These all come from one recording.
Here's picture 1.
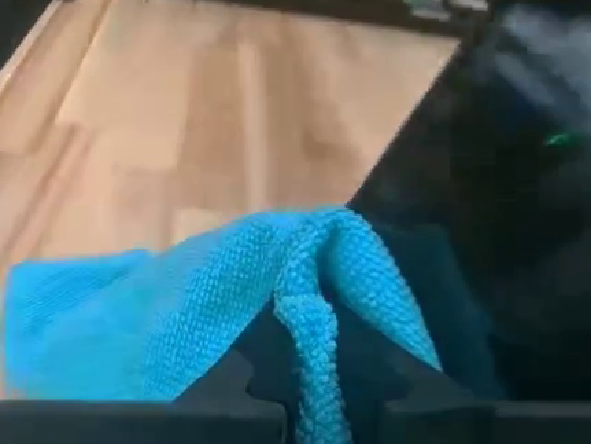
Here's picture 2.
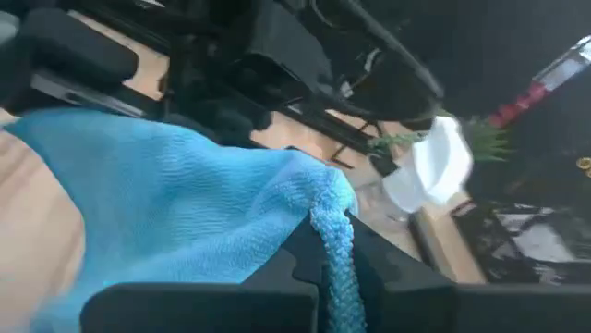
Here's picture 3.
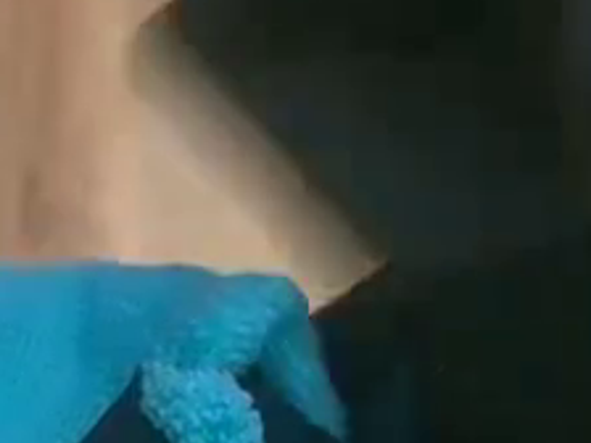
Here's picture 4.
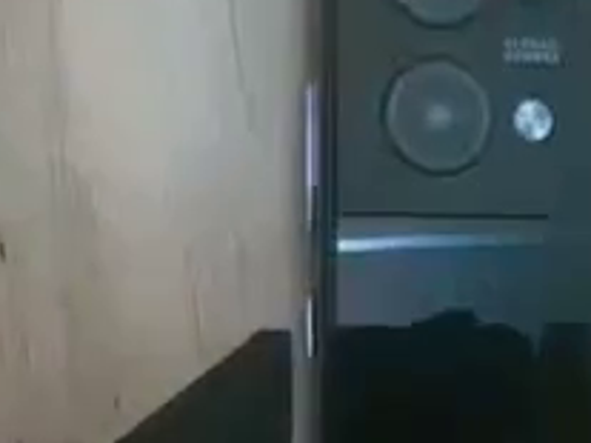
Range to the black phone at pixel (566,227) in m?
0.13
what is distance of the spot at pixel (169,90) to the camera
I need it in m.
0.13
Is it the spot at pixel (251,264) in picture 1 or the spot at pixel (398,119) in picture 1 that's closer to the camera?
spot at pixel (251,264) in picture 1
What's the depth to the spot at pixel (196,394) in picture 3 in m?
0.09
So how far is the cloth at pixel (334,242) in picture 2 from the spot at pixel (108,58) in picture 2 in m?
0.12
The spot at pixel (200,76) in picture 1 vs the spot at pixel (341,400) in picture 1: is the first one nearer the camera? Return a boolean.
false
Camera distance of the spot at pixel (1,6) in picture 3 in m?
0.42
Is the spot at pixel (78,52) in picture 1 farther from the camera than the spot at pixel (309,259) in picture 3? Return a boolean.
false
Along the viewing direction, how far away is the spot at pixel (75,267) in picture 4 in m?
0.12
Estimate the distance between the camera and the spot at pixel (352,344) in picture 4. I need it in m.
0.12
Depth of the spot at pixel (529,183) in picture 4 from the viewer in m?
0.13
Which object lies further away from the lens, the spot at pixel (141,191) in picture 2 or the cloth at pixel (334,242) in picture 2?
spot at pixel (141,191) in picture 2
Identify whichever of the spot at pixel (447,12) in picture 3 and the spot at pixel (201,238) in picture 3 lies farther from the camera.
spot at pixel (201,238) in picture 3
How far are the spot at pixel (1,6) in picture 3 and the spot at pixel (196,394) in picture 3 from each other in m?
0.38
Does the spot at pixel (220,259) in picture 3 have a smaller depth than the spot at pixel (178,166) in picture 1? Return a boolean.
false
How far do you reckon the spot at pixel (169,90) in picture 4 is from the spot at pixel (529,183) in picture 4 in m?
0.05
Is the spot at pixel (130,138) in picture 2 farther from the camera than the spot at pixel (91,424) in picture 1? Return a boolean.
true
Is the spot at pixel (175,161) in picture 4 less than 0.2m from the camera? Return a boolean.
true
